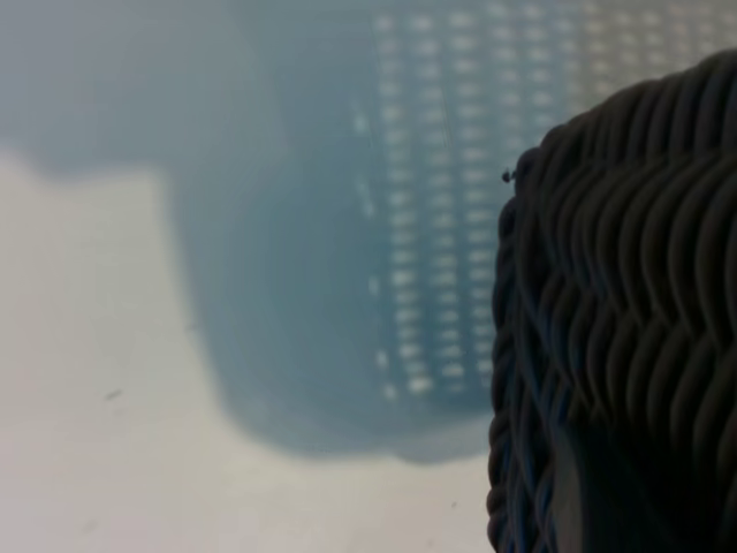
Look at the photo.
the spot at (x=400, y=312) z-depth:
177 mm
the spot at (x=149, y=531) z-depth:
162 mm
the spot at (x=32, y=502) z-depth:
151 mm
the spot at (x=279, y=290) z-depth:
163 mm
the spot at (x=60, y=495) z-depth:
153 mm
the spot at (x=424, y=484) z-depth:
190 mm
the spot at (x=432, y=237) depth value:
176 mm
